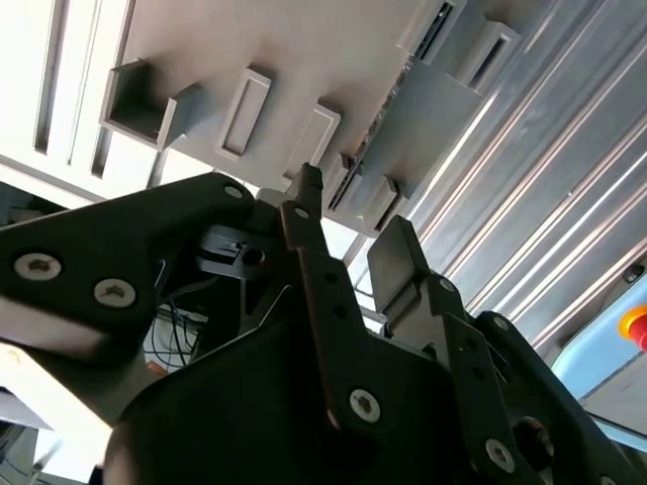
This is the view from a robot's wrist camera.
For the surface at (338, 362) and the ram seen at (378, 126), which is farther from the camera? ram seen at (378, 126)
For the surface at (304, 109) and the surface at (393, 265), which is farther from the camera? surface at (304, 109)
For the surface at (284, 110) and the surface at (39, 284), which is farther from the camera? surface at (284, 110)
